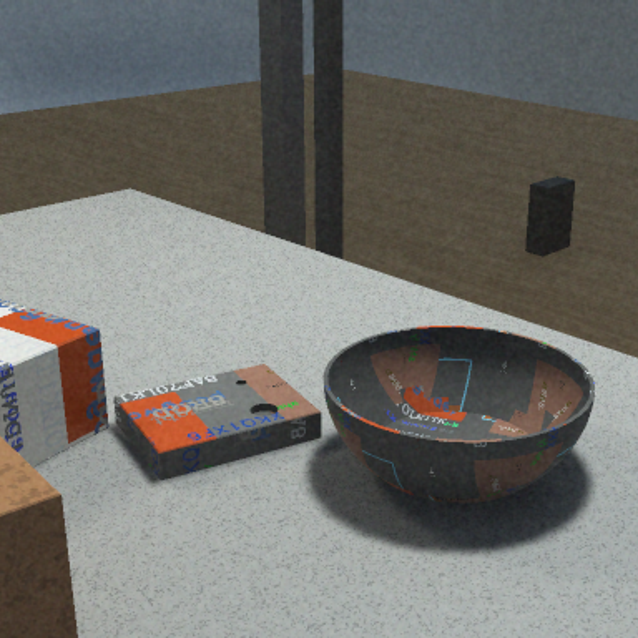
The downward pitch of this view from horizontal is 22°.
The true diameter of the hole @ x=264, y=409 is 11mm.
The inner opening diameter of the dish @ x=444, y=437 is 100mm.
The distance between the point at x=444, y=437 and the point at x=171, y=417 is 108mm.
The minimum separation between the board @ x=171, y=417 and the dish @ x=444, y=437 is 11mm.
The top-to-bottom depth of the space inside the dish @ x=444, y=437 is 32mm.
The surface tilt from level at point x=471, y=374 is 60°.
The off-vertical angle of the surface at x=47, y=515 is 0°.
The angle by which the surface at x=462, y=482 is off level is 60°.
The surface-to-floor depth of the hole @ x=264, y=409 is 3mm.
